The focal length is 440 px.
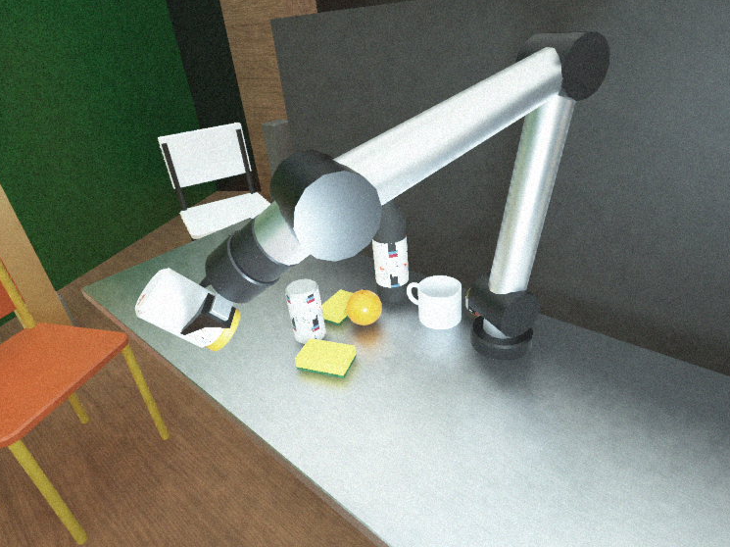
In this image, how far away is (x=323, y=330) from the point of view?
36.24 inches

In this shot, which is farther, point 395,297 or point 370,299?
point 395,297

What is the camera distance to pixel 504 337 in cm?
81.7

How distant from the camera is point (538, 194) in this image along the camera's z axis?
0.70 m

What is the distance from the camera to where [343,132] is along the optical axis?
56.44 inches

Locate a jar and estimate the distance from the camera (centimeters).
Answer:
(178, 307), 54.0 centimeters

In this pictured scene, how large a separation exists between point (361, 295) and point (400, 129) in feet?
1.63

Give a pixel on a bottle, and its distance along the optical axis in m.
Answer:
[391,254], 0.958 m

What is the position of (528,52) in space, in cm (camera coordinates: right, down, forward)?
(24.0, -32.4, 64.7)

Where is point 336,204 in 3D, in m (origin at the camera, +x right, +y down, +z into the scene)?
(-0.026, -0.063, 0.403)

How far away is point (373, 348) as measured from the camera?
884 millimetres

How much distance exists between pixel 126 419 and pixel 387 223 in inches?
56.59

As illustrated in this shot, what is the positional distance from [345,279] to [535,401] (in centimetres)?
55.4

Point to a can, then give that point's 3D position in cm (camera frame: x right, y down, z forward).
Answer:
(306, 310), at (-11.5, 7.2, 86.9)

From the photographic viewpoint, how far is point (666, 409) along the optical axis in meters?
0.69

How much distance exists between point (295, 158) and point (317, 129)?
112.5 cm

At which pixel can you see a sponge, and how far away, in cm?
(325, 358), 83.0 cm

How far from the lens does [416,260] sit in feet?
4.79

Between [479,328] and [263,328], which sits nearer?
[479,328]

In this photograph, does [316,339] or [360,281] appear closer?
[316,339]

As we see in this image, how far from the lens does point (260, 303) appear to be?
3.513 feet
